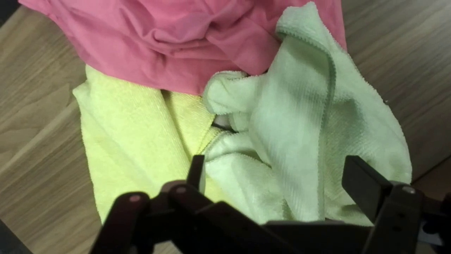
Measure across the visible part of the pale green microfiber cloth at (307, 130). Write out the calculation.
Actual size ≈ 16.3 cm
Edge pixels: (224, 191), (370, 85)
Size in the image = √((370 − 224)² + (191 − 85)²) = 180 px
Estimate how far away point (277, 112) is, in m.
0.210
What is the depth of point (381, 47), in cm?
24.9
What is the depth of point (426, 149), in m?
0.261
